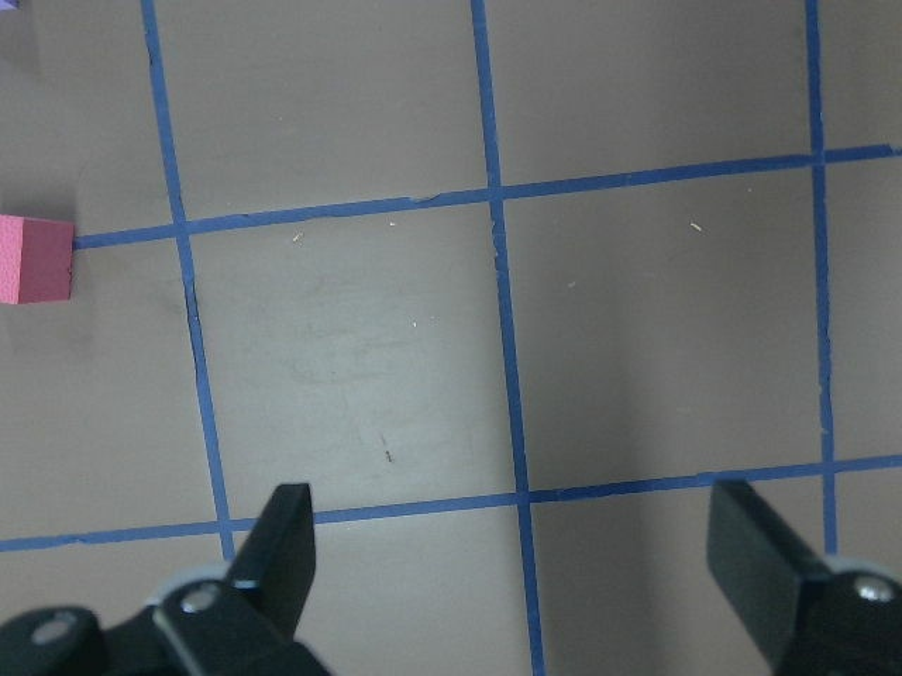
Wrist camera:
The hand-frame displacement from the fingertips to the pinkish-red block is 32 cm to the left, 4 cm up and 31 cm forward.
